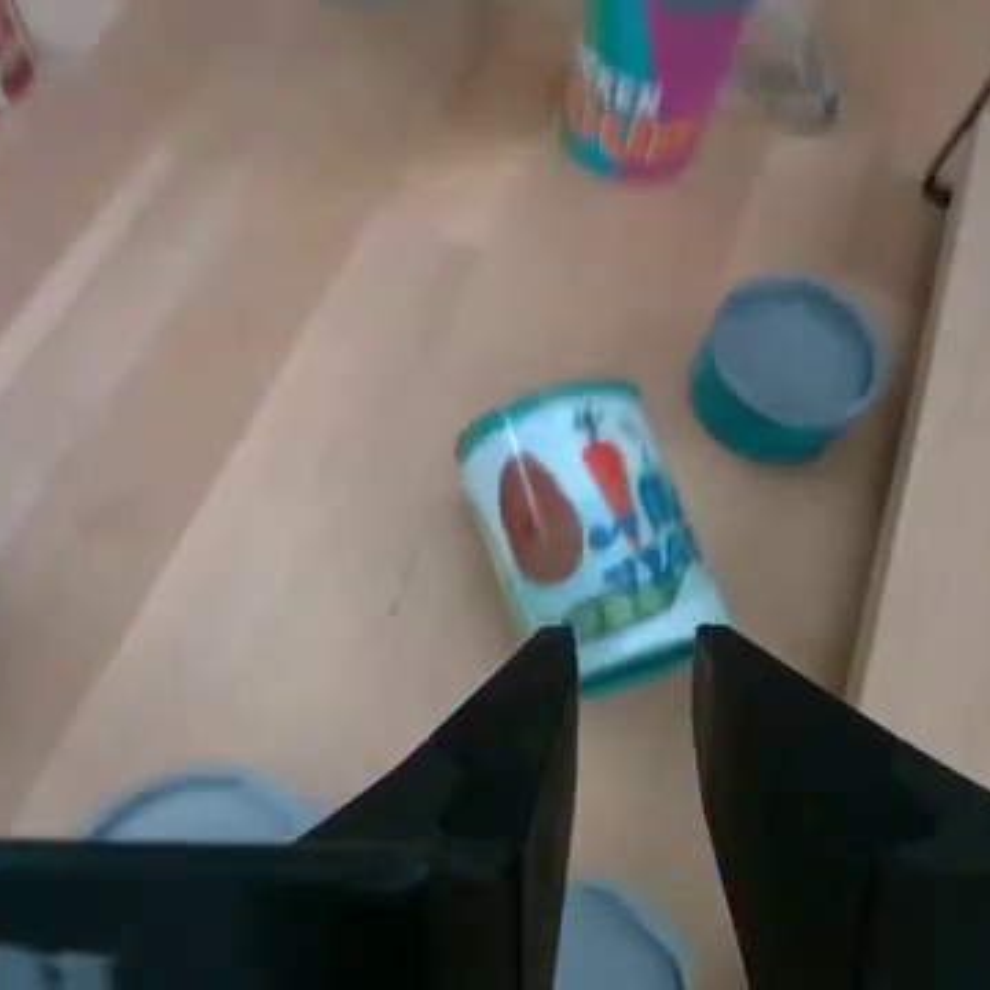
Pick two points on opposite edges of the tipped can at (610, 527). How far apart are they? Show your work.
Real span ≈ 5.7 cm
Edges: (499, 573), (680, 500)
Apparent span = √((680 − 499)² + (573 − 500)²) = 195 px
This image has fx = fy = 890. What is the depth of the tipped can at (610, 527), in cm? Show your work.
Depth = focal length × real span ÷ apparent span = 890 × 5.7 ÷ 195 = 26.0 cm
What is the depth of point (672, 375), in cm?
34.9
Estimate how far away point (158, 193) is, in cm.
34.8
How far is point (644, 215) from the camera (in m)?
0.379
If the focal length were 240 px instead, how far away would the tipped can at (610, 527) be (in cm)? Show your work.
Depth = focal length × real span ÷ apparent span = 240 × 5.7 ÷ 195 = 7.0 cm
